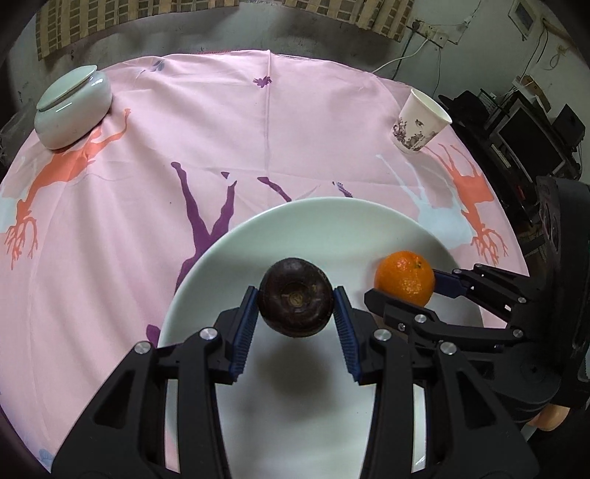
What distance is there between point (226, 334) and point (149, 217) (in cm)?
13.7

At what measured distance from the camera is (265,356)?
13.1 centimetres

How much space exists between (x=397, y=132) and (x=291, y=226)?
0.24 metres

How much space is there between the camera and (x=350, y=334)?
0.08m

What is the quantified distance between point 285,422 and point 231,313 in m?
0.10

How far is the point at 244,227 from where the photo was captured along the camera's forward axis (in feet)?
0.46

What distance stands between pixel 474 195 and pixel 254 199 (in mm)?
331

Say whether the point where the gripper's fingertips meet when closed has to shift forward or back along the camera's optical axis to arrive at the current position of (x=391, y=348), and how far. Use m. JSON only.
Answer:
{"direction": "back", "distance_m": 0.065}

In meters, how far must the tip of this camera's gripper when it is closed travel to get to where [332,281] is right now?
0.04

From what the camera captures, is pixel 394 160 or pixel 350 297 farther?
pixel 394 160

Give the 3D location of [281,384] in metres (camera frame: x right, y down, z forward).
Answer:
(-0.009, 0.098, 0.124)

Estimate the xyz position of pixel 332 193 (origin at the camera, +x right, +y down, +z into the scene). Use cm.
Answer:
(3.6, -3.9, 21.6)

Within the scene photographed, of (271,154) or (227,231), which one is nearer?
(227,231)

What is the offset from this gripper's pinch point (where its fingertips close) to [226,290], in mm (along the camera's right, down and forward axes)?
(-42, 0, 1)

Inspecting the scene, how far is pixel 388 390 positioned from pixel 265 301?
0.243 ft

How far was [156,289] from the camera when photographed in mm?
137

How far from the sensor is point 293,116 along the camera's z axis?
0.26 m

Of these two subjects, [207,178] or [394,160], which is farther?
[394,160]

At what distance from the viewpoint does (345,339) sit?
8.6 centimetres

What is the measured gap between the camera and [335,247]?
171 millimetres

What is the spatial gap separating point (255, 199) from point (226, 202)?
2.5cm

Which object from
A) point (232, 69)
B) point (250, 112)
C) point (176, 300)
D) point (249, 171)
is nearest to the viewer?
point (176, 300)

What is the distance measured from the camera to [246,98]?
264 mm

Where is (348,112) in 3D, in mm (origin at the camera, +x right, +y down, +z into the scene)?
(81, -183, 299)

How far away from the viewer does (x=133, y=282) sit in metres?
0.13

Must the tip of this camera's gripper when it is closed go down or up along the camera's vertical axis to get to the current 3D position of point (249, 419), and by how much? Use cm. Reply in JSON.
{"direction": "down", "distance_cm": 8.5}

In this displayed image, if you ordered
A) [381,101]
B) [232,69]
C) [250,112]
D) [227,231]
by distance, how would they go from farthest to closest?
[381,101] > [232,69] > [250,112] > [227,231]
